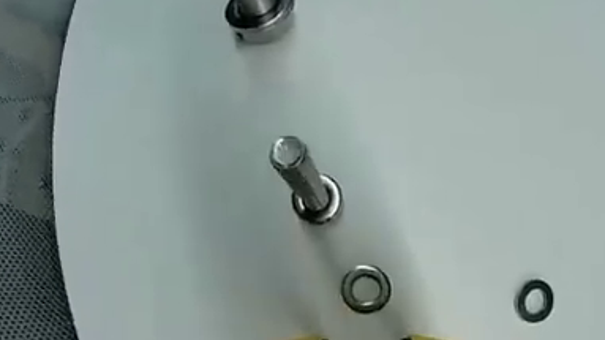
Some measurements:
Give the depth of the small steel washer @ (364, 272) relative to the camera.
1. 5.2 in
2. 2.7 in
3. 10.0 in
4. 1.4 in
1
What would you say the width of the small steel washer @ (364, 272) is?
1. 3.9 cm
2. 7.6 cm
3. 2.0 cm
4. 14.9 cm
3
